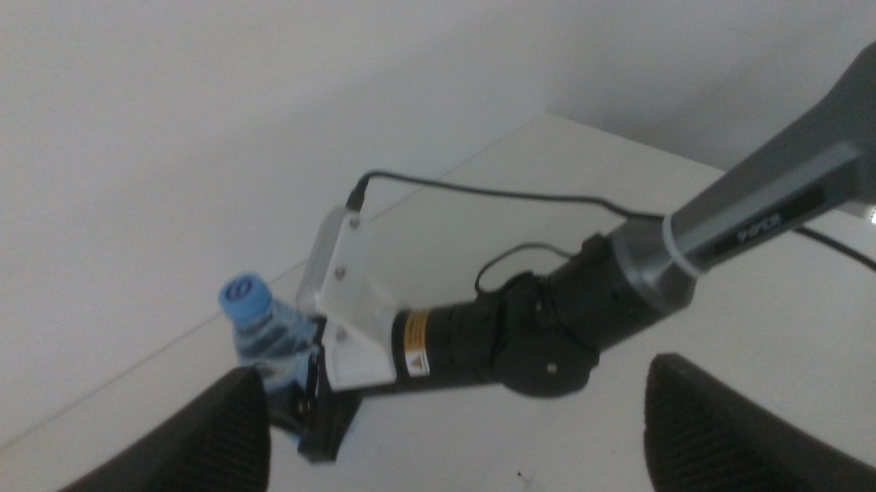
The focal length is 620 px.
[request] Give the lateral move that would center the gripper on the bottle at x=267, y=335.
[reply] 0.120 m to the left or so.
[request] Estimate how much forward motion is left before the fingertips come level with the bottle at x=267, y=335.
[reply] I'd say 0.272 m.
